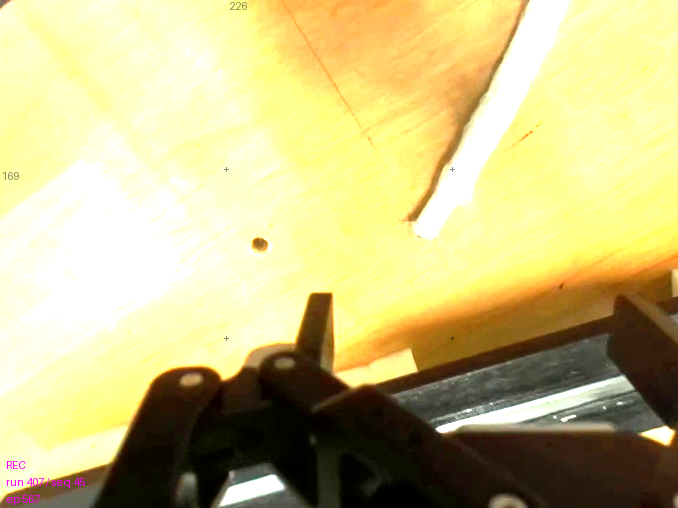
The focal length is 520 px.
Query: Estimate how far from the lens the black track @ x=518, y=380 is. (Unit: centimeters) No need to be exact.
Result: 25 cm.
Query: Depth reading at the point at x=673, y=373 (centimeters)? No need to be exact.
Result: 12 cm.
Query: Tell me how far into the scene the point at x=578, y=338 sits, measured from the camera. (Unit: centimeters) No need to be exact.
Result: 24 cm.
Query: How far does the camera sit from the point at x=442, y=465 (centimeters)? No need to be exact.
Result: 7 cm.
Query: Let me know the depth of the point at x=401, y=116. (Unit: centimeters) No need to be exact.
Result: 26 cm.
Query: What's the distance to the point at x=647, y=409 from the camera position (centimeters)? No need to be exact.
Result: 26 cm.
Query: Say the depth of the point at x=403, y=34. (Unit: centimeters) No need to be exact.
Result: 24 cm.
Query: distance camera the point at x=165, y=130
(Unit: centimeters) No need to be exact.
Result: 26 cm.
